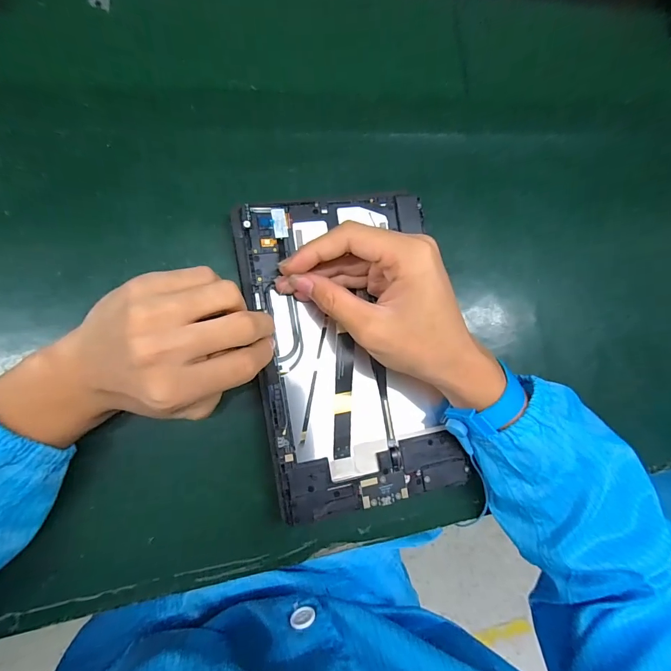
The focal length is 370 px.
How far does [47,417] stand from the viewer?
0.738ft

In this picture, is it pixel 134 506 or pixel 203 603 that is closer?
pixel 134 506

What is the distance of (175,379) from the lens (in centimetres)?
19.9

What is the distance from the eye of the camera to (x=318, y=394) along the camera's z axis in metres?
0.286

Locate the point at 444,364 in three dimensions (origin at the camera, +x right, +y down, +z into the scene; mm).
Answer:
(73, 19, 249)

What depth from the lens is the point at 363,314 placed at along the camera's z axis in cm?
24.3

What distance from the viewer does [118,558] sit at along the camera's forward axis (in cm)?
26.6

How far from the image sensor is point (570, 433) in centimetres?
26.3

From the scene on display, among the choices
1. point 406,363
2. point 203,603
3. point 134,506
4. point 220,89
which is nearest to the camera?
point 406,363

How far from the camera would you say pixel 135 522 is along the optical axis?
0.892 ft

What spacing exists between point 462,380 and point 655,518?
0.189 metres

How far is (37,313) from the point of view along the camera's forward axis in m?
0.269

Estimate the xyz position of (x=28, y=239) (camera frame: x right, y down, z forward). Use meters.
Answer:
(-0.225, -0.071, 0.274)

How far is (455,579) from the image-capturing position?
1.059 metres

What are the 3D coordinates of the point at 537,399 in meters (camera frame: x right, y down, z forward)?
(0.147, 0.046, 0.271)

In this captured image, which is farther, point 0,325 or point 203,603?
point 203,603

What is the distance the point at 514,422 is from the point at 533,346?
121 millimetres

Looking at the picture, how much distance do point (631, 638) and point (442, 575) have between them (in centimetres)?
92.1

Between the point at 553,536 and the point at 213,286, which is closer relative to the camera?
the point at 213,286

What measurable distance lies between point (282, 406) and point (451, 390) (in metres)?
0.122

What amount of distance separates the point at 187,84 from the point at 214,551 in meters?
0.374

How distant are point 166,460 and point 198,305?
0.141 meters

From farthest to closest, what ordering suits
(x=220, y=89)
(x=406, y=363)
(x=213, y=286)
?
(x=220, y=89)
(x=406, y=363)
(x=213, y=286)
